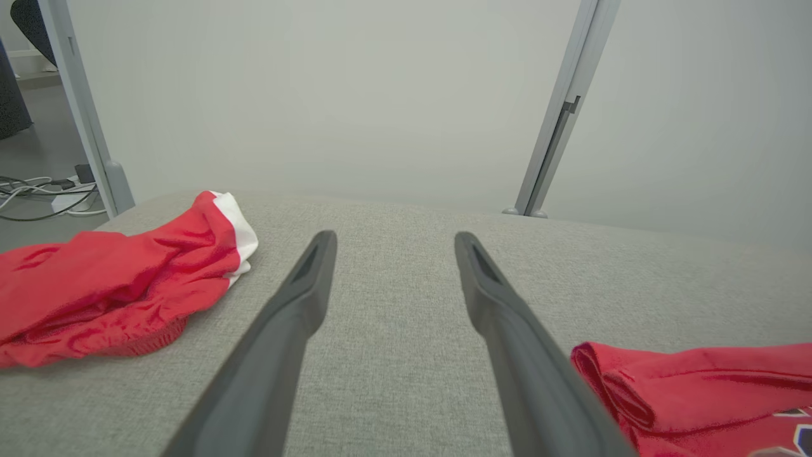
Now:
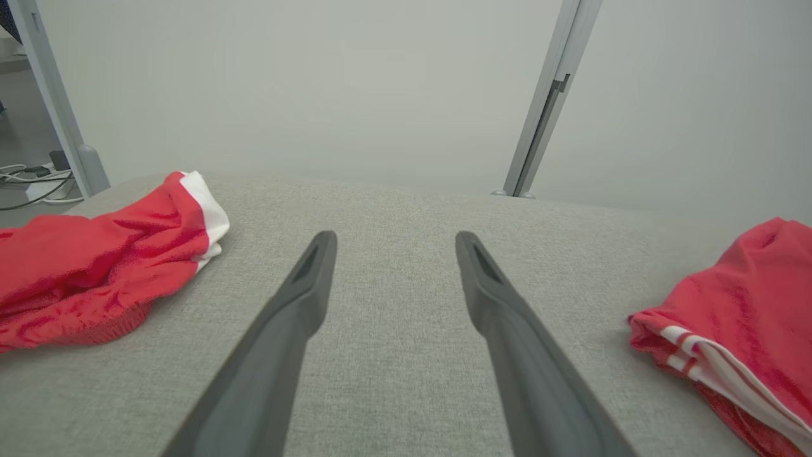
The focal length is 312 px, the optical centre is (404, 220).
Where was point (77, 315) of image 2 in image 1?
[122, 328]
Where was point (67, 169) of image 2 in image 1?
[91, 182]
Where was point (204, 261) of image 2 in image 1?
[235, 278]
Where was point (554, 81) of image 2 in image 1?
[565, 102]
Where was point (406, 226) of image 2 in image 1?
[423, 246]
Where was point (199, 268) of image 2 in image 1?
[230, 284]
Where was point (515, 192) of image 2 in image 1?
[526, 210]
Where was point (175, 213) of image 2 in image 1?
[208, 232]
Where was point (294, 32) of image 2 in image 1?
[315, 56]
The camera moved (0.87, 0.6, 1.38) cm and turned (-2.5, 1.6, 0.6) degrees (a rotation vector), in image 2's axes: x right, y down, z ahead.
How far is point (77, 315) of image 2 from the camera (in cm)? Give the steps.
In image 1: (122, 328)
Lens distortion: too large to triangulate
Estimated depth ~ 17.1 cm
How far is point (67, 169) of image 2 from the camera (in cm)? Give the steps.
In image 1: (91, 182)
Lens distortion: too large to triangulate
Estimated depth ~ 100.2 cm
